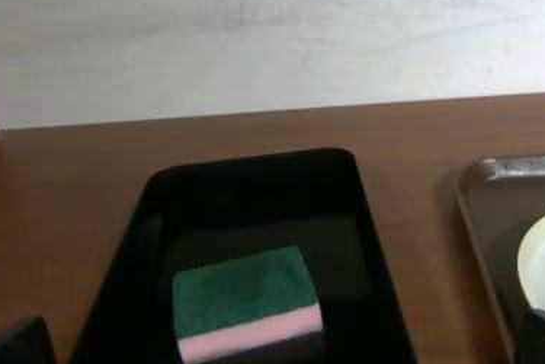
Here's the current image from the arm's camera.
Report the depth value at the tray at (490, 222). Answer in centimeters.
37.7 centimetres
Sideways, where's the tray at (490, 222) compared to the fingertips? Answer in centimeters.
right: 16.2 centimetres
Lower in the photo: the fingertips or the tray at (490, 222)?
the fingertips
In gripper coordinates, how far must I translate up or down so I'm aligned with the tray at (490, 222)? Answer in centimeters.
down: 12.9 centimetres
